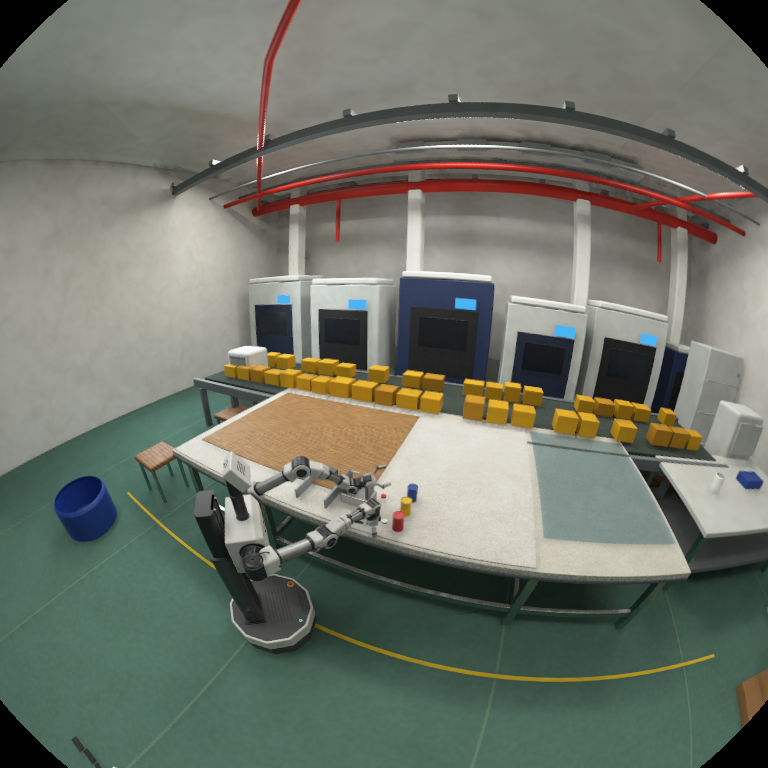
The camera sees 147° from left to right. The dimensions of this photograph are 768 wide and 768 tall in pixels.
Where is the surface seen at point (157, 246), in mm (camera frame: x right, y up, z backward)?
(-4586, 2784, -4398)

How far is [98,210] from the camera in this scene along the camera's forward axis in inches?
114.56

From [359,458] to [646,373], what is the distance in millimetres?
5248

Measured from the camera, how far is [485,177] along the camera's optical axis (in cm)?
545.9

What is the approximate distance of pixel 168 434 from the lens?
3.861 m

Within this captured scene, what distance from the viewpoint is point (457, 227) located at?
6094 mm

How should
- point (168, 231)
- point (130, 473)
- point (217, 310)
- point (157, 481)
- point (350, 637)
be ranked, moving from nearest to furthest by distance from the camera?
point (350, 637)
point (157, 481)
point (130, 473)
point (168, 231)
point (217, 310)

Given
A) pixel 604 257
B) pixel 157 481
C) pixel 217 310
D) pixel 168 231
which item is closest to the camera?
pixel 157 481

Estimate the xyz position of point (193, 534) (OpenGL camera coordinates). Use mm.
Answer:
(-1798, -1421, -2182)

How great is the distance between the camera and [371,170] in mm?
4366

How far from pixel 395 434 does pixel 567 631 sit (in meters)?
2.247

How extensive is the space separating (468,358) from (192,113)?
20.162ft

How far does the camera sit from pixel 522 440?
2.581 metres

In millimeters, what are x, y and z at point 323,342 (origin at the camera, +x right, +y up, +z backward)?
(-1213, 832, -5891)

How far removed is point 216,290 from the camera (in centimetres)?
619.7

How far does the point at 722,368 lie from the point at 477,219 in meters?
5.944

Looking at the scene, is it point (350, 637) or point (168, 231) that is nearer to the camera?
point (350, 637)

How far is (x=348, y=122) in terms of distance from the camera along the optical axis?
286.1 centimetres

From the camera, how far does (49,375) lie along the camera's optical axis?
2.721 meters

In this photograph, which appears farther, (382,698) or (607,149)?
(607,149)

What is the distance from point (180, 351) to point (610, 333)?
8509 mm

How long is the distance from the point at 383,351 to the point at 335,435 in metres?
3.410

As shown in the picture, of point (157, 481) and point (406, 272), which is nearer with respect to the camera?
point (157, 481)
